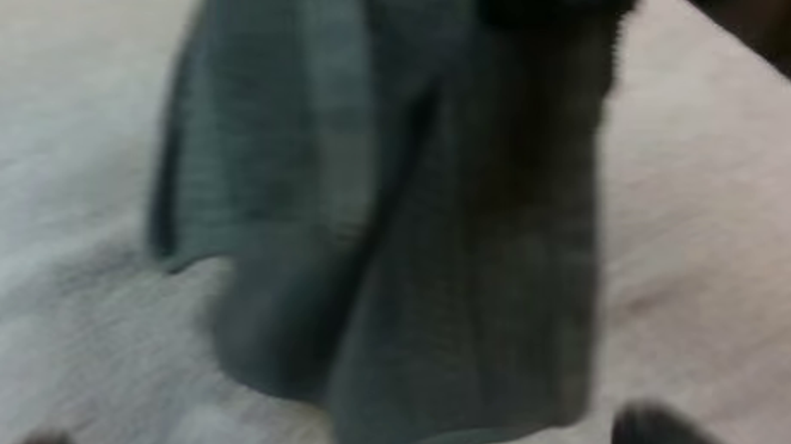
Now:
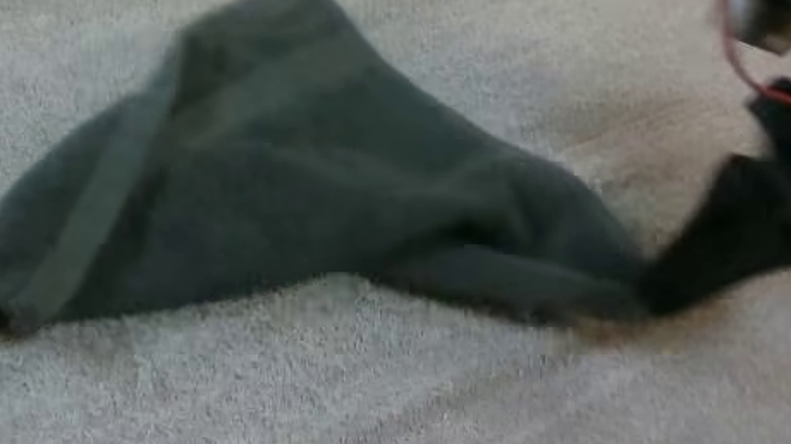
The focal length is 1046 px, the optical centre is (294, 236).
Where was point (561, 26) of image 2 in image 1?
hidden
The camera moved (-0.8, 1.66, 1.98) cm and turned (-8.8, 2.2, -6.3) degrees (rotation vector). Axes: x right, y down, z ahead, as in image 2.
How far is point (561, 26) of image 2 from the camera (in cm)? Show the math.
Match in image 1: hidden, so can't triangulate
Estimated depth ~ 57.5 cm
